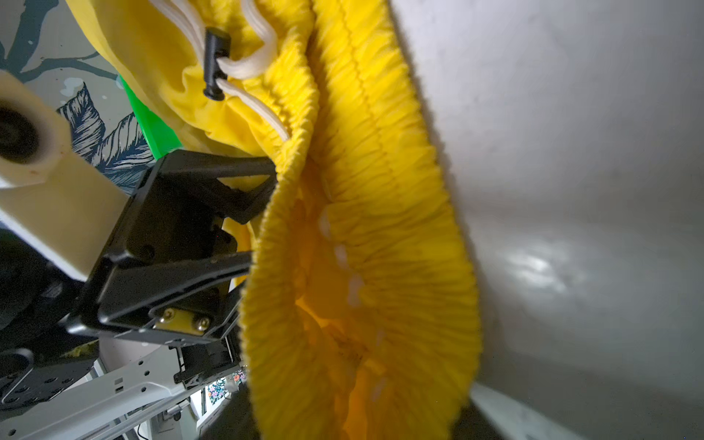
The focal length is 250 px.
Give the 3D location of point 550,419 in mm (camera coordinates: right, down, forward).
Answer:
(49, 47, 61)

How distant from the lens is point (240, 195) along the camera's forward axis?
182mm

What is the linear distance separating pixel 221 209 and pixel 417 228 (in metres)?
0.162

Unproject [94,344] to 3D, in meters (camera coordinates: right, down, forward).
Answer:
(-0.216, 0.101, 0.207)

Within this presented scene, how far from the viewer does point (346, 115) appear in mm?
75

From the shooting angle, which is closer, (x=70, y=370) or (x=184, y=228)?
(x=184, y=228)

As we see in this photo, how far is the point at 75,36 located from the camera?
0.501 metres

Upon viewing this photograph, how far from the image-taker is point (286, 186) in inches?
2.94

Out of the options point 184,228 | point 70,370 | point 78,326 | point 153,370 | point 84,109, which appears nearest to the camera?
point 78,326

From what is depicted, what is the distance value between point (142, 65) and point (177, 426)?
15.7cm

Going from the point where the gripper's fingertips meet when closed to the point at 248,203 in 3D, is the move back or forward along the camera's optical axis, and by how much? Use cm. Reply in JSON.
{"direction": "forward", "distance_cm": 8.7}

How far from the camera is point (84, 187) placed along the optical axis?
135mm

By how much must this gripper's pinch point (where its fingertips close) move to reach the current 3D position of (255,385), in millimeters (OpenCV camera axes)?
(-22, -11, -33)

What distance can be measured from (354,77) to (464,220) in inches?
1.89

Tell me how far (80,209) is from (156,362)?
13.04 inches

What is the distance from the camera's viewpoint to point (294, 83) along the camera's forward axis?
84 millimetres

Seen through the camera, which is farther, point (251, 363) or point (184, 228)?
point (184, 228)

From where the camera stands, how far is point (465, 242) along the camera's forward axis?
6.7cm

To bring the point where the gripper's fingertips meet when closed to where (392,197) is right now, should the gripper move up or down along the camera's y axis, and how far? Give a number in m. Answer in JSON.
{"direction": "up", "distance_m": 0.055}

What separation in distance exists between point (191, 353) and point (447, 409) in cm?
43.8

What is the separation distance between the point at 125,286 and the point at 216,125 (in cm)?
8.7

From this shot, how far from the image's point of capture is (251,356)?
0.063 m

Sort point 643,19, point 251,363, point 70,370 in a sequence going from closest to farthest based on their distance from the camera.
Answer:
point 643,19
point 251,363
point 70,370

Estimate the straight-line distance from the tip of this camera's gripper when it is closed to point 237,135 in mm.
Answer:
121

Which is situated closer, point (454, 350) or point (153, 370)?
point (454, 350)

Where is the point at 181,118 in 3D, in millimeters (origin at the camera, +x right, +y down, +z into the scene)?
(-105, -56, 153)

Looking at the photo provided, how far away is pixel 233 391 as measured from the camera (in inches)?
3.13
